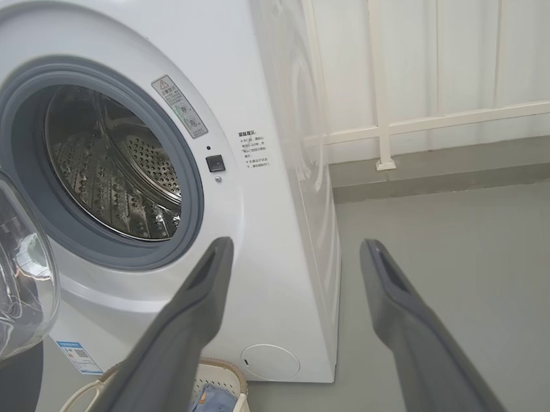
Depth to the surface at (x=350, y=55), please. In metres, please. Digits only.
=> 1.210
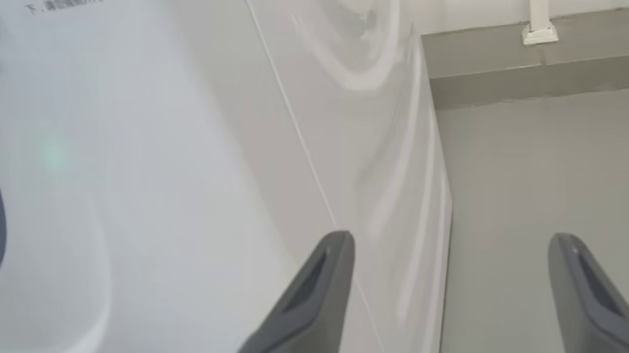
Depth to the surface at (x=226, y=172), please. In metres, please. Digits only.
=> 0.211
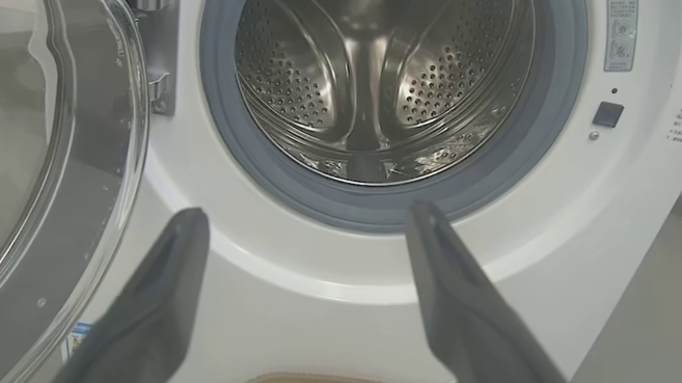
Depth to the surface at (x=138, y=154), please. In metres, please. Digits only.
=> 0.285
